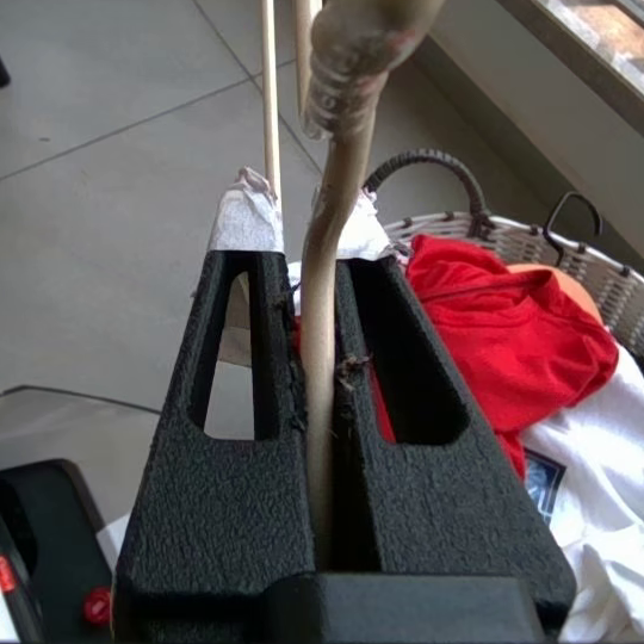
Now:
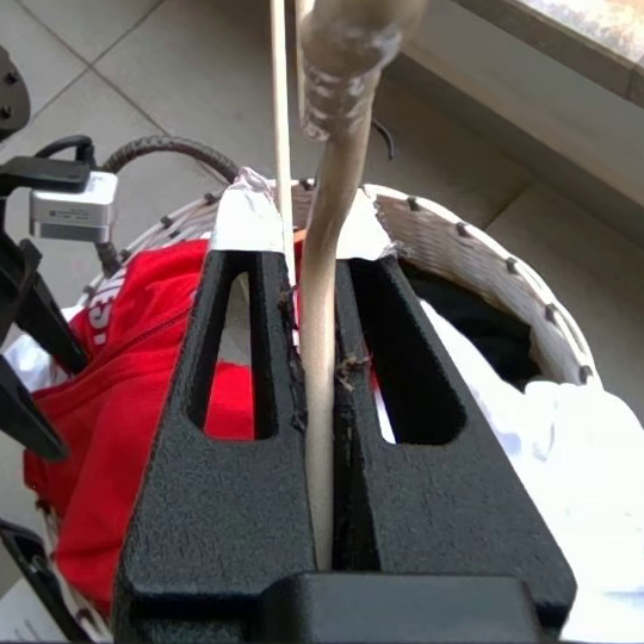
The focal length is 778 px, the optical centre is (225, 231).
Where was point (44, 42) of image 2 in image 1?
[210, 42]
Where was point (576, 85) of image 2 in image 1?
out of view
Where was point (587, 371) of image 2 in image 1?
out of view
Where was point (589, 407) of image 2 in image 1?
out of view
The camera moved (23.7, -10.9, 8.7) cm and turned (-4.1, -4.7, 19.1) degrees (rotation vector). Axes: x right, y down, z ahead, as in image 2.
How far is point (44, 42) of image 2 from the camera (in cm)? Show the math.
In image 1: (210, 42)
Lens distortion: small
With the camera's turn undone = (210, 42) rotated by (4.1, 4.7, -19.1) degrees = (202, -12)
Disparity in x = 202 - 44 = 158 px
Pixels from centre = 202 - 225 = -23 px
Depth = (focal length * move right - pixels from centre * move ahead) / disparity = (778 * 23.7 - (-23) * 8.7) / 158 = (18438.6 - (-200.1)) / 158 = 18638.7 / 158 = 118.0 cm
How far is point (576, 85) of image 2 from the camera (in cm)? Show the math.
In image 1: out of view, so can't triangulate
Depth by eye ≈ 64.8 cm
